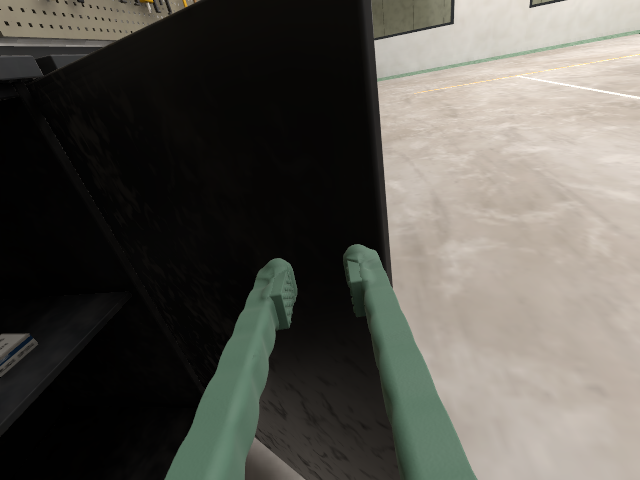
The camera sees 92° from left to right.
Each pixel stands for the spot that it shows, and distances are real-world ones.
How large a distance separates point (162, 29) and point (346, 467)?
0.582m

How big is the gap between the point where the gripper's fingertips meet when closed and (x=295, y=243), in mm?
96

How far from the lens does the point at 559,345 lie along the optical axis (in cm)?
88.0

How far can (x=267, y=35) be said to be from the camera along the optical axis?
17.9 centimetres

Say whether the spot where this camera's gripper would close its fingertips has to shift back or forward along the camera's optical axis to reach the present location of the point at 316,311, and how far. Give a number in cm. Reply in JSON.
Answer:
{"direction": "forward", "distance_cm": 12.7}

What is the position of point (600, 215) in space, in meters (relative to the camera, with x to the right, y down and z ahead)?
(1.241, -0.108, 1.376)

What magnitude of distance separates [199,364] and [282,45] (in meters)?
0.740

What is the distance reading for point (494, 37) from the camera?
8.292 metres

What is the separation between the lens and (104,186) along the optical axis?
495 mm

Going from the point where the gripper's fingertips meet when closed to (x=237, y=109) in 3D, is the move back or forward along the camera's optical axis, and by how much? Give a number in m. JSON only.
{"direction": "forward", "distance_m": 0.052}

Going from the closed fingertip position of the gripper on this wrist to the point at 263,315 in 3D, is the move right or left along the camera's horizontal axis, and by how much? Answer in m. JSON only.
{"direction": "left", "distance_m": 0.022}

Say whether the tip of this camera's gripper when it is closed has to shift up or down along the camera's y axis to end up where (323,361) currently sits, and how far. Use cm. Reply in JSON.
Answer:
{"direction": "down", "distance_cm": 11.5}

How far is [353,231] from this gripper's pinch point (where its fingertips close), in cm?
5.6

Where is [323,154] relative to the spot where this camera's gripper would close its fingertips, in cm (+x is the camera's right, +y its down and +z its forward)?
(0.2, -7.4, 2.6)

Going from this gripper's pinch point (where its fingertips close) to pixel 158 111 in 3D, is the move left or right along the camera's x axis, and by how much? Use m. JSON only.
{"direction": "left", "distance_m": 0.150}

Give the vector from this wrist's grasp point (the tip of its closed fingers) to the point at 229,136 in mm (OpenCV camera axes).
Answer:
(-71, -101, 73)

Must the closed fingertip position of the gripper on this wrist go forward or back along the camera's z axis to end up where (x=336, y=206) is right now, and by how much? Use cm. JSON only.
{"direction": "forward", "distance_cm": 4.2}

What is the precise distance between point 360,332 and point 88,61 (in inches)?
15.16

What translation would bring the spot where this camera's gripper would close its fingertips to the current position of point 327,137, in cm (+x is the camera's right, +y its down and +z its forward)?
(0.5, -8.2, 1.7)

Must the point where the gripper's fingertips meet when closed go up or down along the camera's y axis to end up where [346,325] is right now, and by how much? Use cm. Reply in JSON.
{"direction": "down", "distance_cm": 5.8}
